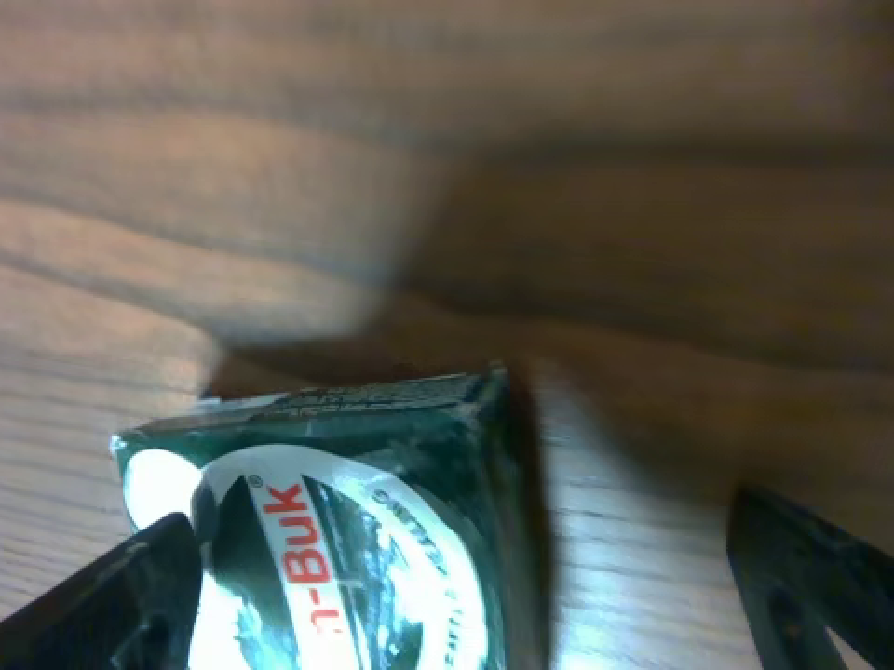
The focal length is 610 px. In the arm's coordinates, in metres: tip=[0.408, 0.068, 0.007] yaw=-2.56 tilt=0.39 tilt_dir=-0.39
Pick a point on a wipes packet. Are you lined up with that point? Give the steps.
Wipes packet: pixel (349, 490)
Where the gripper would land: (444, 554)
Error right in the picture ≈ -0.011 m
Error up in the picture ≈ 0.013 m
Picture right, in the arm's axes = (cos(yaw), sin(yaw)) = (cos(-2.56), sin(-2.56)) = (-0.836, -0.549)
Picture up, in the arm's axes = (-sin(yaw), cos(yaw)) = (0.549, -0.836)
Move = error right * picture right + error up * picture up = -0.011 * (-0.836, -0.549) + 0.013 * (0.549, -0.836) = (0.016, -0.005) m
Target = tip + move = (0.408, 0.068) + (0.016, -0.005) = (0.424, 0.063) m
Distance to move = sqrt(0.016^2 + (-0.005)^2) = 0.017 m
Lined up (within 0.02 m)? 0.017 < 0.02, so yes
